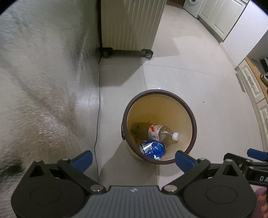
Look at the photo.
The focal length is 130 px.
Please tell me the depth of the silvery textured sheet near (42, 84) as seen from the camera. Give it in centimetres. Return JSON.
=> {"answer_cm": 12.7}
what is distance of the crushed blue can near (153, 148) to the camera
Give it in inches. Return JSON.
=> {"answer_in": 19.3}
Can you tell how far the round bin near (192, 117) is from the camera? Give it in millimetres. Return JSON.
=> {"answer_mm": 396}
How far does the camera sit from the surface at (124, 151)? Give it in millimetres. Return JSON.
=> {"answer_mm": 585}
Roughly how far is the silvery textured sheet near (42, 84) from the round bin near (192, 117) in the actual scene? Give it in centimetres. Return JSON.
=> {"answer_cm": 42.2}
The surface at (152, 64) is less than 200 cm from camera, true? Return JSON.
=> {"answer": true}
